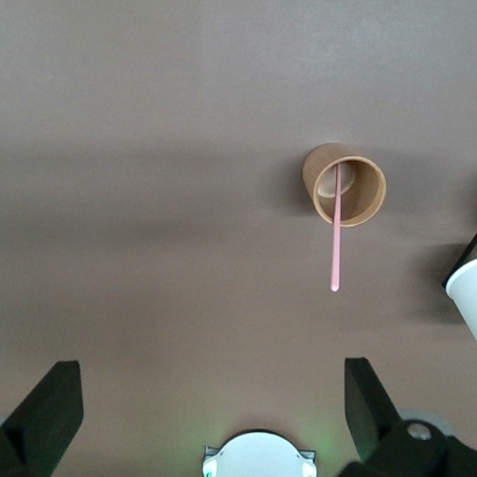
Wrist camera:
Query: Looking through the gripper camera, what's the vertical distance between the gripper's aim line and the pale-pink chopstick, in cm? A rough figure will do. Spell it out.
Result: Two centimetres up
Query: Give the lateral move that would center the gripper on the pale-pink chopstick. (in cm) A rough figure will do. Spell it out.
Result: Thirteen centimetres right
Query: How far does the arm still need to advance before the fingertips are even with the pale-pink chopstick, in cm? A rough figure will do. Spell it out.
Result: Thirty-eight centimetres
